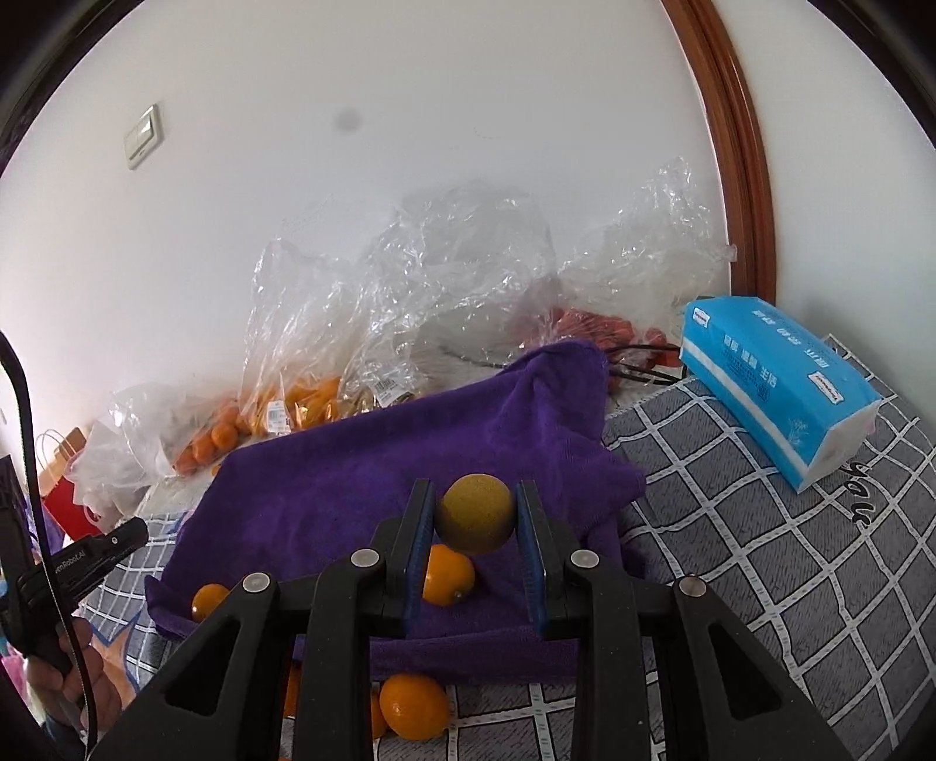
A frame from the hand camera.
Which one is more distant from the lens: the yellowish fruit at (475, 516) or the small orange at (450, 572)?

small orange

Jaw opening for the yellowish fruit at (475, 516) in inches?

0.9

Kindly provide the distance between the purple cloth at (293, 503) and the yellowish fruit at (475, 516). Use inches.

9.5

